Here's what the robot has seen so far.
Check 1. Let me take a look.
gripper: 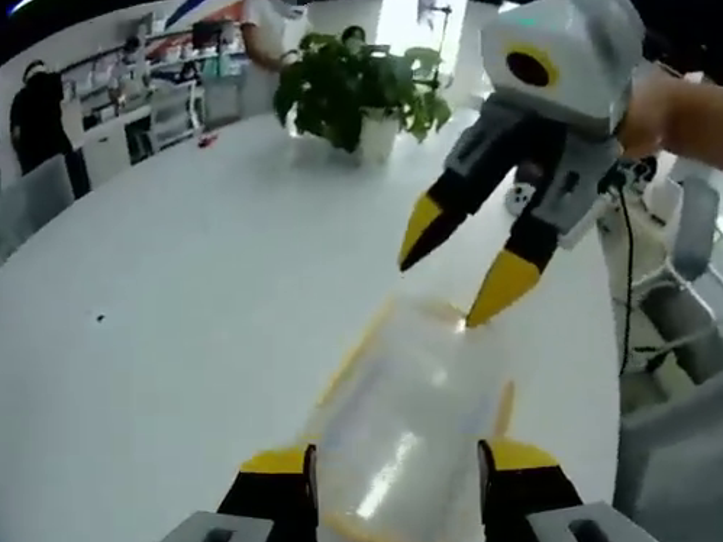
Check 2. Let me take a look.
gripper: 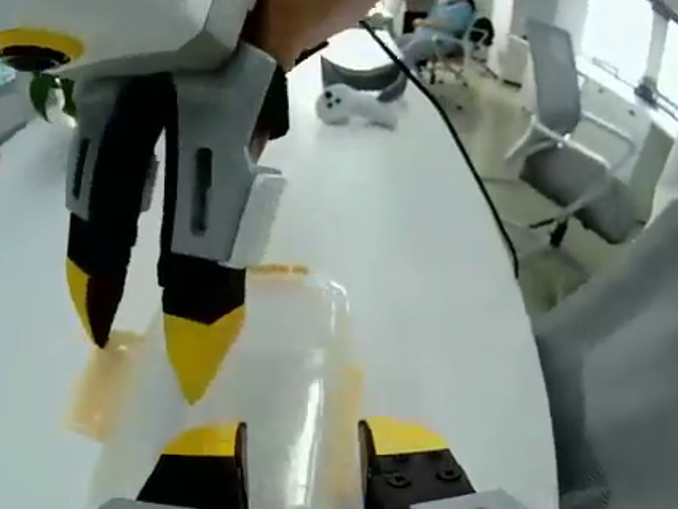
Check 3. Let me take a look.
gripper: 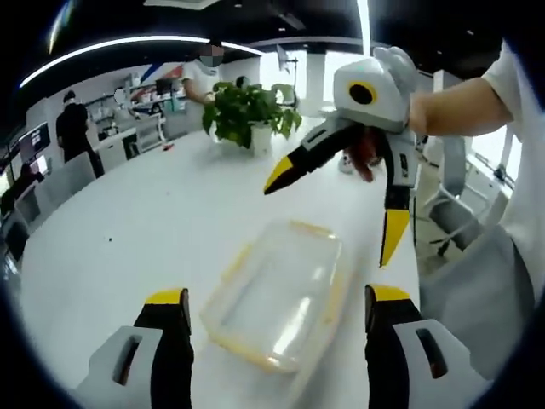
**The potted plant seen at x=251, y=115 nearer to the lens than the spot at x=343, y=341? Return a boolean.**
false

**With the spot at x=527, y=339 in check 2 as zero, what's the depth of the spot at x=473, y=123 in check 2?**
Depth difference is 87.8 inches.

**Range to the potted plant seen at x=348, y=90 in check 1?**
19.4 inches.

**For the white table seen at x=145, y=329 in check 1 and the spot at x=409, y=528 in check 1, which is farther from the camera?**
It would be the white table seen at x=145, y=329 in check 1.

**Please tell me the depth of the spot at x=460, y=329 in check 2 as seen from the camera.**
Roughly 9.9 inches from the viewpoint.

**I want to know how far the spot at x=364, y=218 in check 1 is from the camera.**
18.4 inches, roughly.

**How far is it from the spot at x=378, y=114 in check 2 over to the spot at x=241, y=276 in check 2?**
Around 18.6 inches.

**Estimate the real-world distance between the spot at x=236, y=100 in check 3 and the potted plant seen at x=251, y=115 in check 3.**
Straight line: 3.1 inches.

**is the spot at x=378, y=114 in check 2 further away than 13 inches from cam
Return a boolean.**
true

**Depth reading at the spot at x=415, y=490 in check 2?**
Depth: 2.5 inches.

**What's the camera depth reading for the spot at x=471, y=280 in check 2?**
Approximately 11.4 inches.

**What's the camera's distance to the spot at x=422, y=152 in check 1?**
29.4 inches from the camera.

